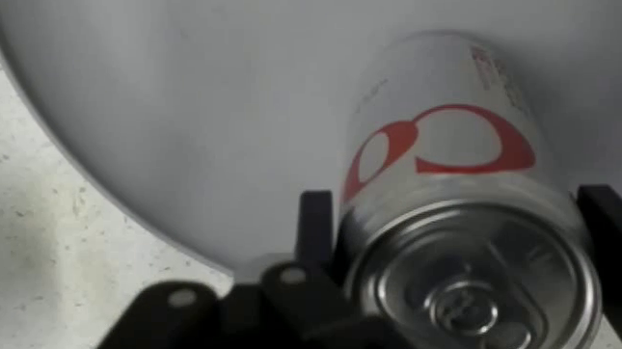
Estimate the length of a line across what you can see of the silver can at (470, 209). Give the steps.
Physical size ≈ 4.6 cm
Opposite edges: (341, 239), (565, 188)
Apparent size = √((565 − 341)² + (239 − 188)²) = 230 px
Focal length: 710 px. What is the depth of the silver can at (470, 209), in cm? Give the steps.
Distance = focal length × physical size / apparent size = 710 × 4.6 / 230 = 14.2 cm
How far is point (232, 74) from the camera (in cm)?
23.6
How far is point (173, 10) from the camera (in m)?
0.229
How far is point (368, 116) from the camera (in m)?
0.186
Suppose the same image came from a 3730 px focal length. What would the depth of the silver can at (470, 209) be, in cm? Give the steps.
Distance = focal length × physical size / apparent size = 3730 × 4.6 / 230 = 74.6 cm
